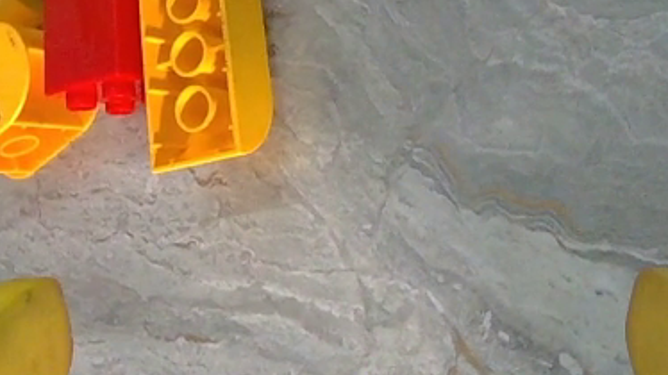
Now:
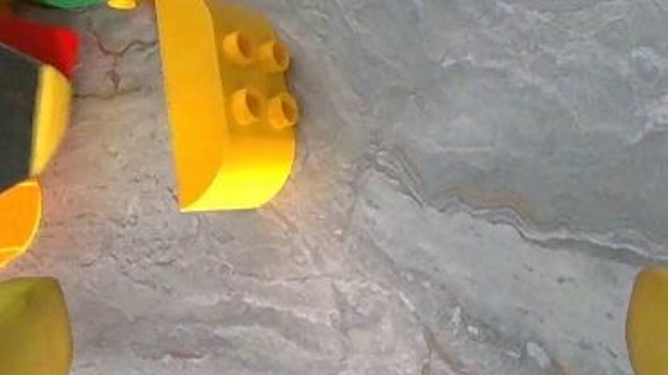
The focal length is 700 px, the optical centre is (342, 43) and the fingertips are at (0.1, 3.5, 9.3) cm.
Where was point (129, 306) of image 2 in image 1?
[143, 285]
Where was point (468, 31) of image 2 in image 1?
[517, 31]
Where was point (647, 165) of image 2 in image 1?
out of view
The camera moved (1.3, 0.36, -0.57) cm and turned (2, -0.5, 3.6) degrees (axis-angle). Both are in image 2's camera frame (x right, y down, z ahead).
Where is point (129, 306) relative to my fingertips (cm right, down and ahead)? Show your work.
Match in image 1: (143, 285)
Lens distortion: small
With the camera's turn undone = (143, 285) rotated by (-2, 0.5, -3.6) degrees = (164, 324)
Parallax in x = 164 - 129 = 35 px
Pixels from centre = 164 - 342 = -178 px
Depth = (focal length * move right - pixels from centre * move ahead) / parallax = (700 * 1.3 - (-178) * (-0.57)) / 35 = (910 - 101.46) / 35 = 808.54 / 35 = 23.1 cm
Right of the camera = (x - centre x) * depth / focal length = (129 - 342) * 23.1 / 700 = -7.0 cm
Down from the camera = (y - centre y) * depth / focal length = (306 - 43) * 23.1 / 700 = 8.7 cm
Offset = (right, down, depth) - fingertips = (-7.0, 8.7, 23.1) - (0.1, 3.5, 9.3) = (-7.1, 5.2, 13.8) cm
Between the fingers? no
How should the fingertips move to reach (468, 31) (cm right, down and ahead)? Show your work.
Match in image 1: (517, 31)
Lens distortion: small
With the camera's turn undone = (517, 31) rotated by (-2, 0.5, -3.6) degrees = (523, 44)
Parallax in x = 523 - 468 = 55 px
Pixels from centre = 523 - 342 = 181 px
Depth = (focal length * move right - pixels from centre * move ahead) / parallax = (700 * 1.3 - 181 * (-0.57)) / 55 = (910 - (-103.17)) / 55 = 1013.17 / 55 = 18.4 cm
Right of the camera = (x - centre x) * depth / focal length = (468 - 342) * 18.4 / 700 = 3.3 cm
Down from the camera = (y - centre y) * depth / focal length = (31 - 43) * 18.4 / 700 = -0.3 cm
Offset = (right, down, depth) - fingertips = (3.3, -0.3, 18.4) - (0.1, 3.5, 9.3) = (3.2, -3.8, 9.1) cm
Between the fingers? no
